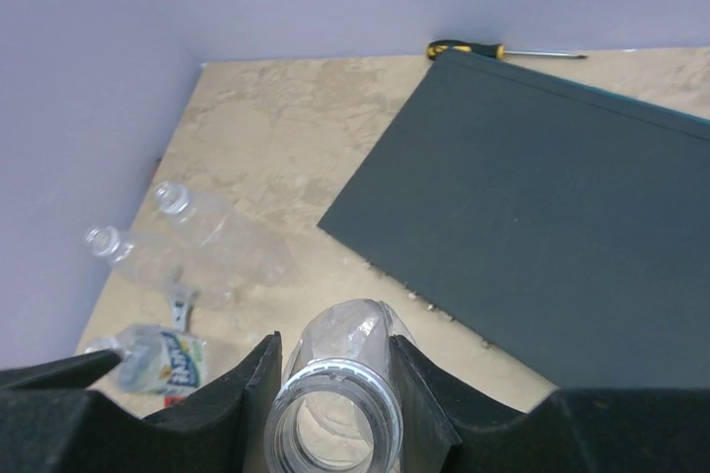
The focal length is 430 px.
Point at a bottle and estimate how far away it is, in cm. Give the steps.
Location: (216, 229)
Opposite edges: (207, 253), (235, 209)
Size in pixels = √((235 − 207)² + (253 − 209)²) = 52 px
Actual size ≈ 5.8 cm
Distance = focal length × actual size / size in pixels = 430 × 5.8 / 52 = 48.0 cm
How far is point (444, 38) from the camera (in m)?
0.584
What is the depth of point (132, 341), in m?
0.428
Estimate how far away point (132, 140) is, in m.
0.749
